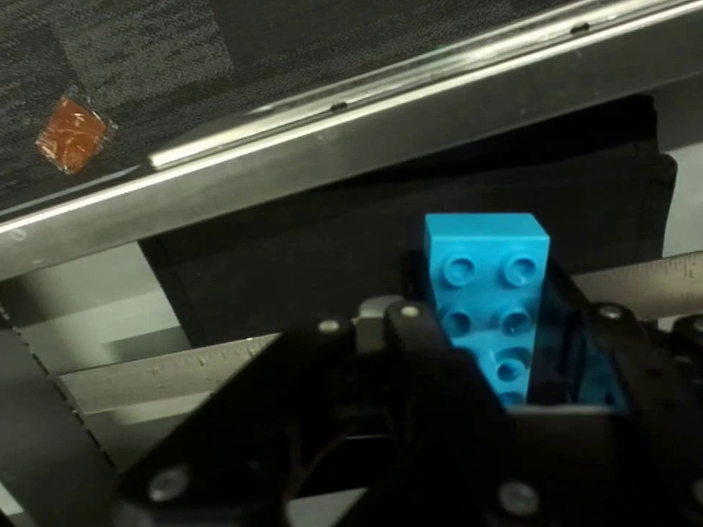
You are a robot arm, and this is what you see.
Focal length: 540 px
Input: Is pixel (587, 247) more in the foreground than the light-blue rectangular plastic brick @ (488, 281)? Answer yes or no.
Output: No.
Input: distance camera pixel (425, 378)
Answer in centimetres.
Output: Roughly 9.3 cm from the viewpoint.
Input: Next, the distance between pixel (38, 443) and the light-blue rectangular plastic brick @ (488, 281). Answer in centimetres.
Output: 26.5 cm or so.
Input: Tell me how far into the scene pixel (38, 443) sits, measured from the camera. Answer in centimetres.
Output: Pixel (38, 443) sits about 29.5 cm away.
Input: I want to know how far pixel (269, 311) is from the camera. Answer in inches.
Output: I'd say 9.6 in.
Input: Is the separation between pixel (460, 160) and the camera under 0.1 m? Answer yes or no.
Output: No.
